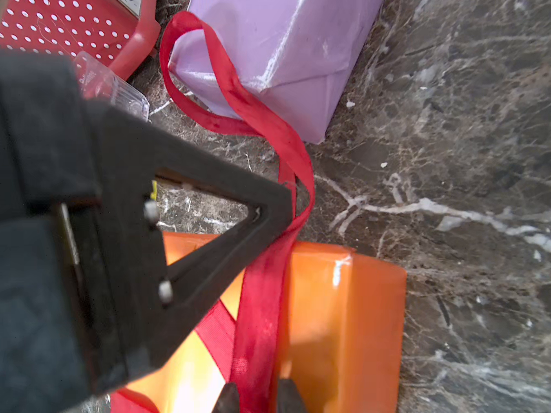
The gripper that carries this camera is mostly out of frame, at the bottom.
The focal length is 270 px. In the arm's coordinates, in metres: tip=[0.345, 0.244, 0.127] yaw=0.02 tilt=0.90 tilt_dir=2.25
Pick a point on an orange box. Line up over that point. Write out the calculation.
Orange box: at (341, 326)
Spot straight below the gripper: (268, 391)
Error right in the picture ~ 0.027 m
Error up in the picture ~ 0.022 m
Picture right, in the arm's axes = (cos(yaw), sin(yaw)) = (cos(0.02), sin(0.02)) = (1.000, 0.020)
Picture up, in the arm's axes = (-sin(yaw), cos(yaw)) = (-0.020, 1.000)
Move = error right * picture right + error up * picture up = 0.027 * (1.000, 0.020) + 0.022 * (-0.020, 1.000) = (0.027, 0.023) m
Goal = tip + move = (0.345, 0.244) + (0.027, 0.023) = (0.372, 0.267) m
Distance to move = sqrt(0.027**2 + 0.023**2) = 0.035 m
Lined up already (within 0.02 m)? 0.035 >= 0.02, so no
